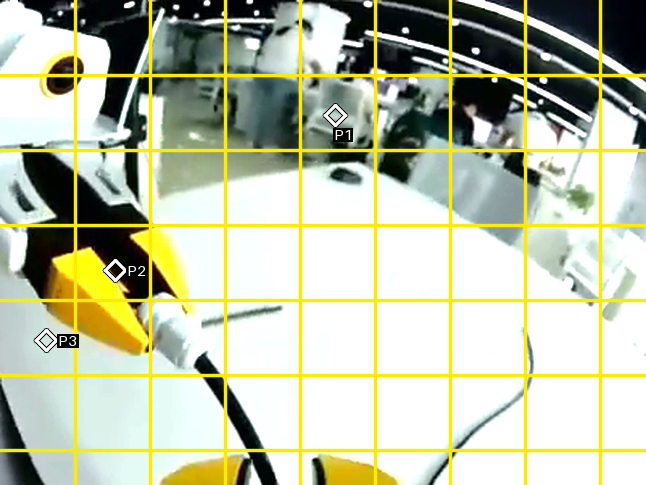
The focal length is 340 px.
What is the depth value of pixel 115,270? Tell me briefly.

5.2in, roughly.

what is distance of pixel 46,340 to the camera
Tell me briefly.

Roughly 11.1in.

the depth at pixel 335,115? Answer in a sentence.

Pixel 335,115 sits about 112.9in away.

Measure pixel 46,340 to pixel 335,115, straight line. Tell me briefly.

Looks like 114.0in.

